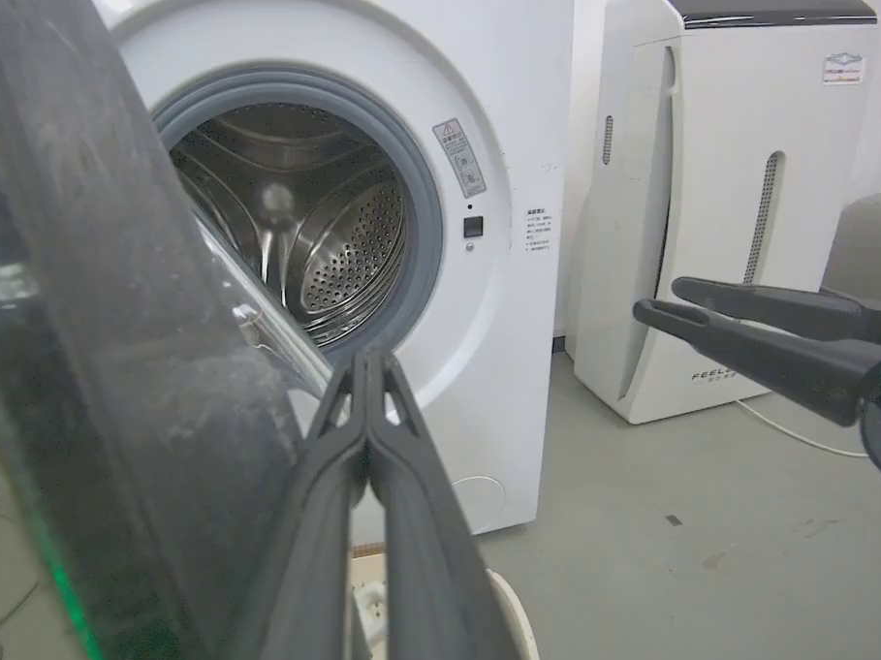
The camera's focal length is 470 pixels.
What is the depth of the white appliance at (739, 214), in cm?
77.5
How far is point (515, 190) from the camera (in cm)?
48.9
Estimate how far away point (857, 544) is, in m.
0.629
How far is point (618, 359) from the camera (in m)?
0.908
